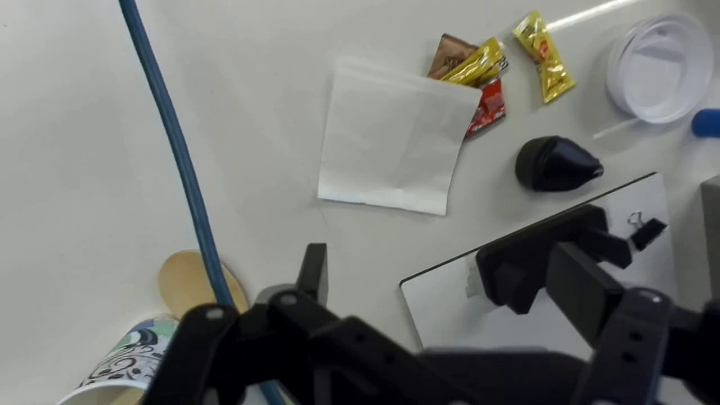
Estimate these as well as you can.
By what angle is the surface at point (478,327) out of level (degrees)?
2°
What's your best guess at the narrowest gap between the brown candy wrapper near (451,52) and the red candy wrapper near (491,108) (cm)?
3.0 centimeters
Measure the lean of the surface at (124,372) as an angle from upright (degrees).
11°
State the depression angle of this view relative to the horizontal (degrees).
73°
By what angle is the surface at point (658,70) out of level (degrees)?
1°
